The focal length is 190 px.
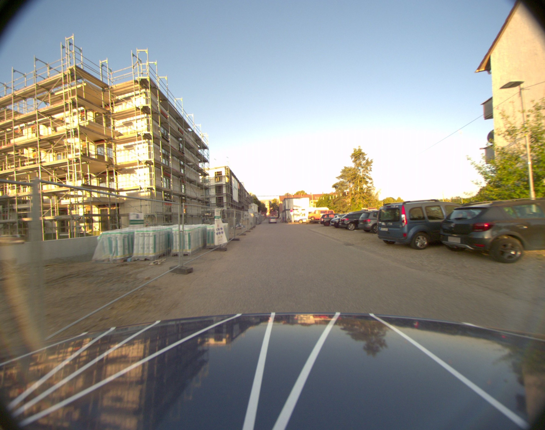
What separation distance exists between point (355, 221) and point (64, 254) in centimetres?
1730

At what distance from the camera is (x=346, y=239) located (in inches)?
456

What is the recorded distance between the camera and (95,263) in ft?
27.6

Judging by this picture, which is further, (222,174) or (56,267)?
(222,174)

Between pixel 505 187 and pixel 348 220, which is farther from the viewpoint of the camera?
pixel 348 220

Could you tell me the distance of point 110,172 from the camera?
648 inches

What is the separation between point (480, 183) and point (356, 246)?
21.8 feet

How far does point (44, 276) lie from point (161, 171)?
1058 cm

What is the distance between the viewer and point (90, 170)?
15.9 m

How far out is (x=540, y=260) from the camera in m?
5.10

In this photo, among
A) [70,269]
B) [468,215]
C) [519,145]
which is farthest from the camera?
[519,145]

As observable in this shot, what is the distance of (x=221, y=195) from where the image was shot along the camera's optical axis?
142ft

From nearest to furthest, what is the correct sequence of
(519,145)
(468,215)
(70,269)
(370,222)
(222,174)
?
1. (468,215)
2. (70,269)
3. (519,145)
4. (370,222)
5. (222,174)

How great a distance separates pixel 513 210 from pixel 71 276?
12.7 metres

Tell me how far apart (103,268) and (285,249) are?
7111 millimetres

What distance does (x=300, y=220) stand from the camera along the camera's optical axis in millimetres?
36243

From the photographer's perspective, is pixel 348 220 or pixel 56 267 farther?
pixel 348 220

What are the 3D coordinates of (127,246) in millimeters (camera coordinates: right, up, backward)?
(-5411, -1087, -7072)

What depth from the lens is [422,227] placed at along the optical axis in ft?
22.9

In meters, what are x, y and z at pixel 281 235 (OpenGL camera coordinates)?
(0.62, -1.49, -15.25)

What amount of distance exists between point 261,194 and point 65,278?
39.7 m

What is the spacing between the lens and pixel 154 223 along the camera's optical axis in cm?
1394

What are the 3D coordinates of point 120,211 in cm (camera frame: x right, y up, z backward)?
(-1300, 48, -1628)
